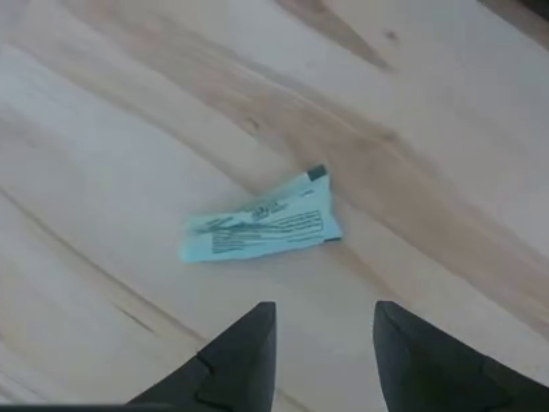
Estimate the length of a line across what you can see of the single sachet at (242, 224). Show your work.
Physical size ≈ 5.9 cm
Edges: (182, 241), (331, 201)
Size in the image = √((331 − 182)² + (241 − 201)²) = 154 px
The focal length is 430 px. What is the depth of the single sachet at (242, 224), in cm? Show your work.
Depth = focal length × physical size ÷ size in the image = 430 × 5.9 ÷ 154 = 16.5 cm
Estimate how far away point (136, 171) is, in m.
0.171
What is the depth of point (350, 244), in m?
0.170
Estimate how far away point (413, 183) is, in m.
0.167
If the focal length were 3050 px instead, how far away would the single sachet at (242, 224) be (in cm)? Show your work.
Depth = focal length × physical size ÷ size in the image = 3050 × 5.9 ÷ 154 = 116.9 cm
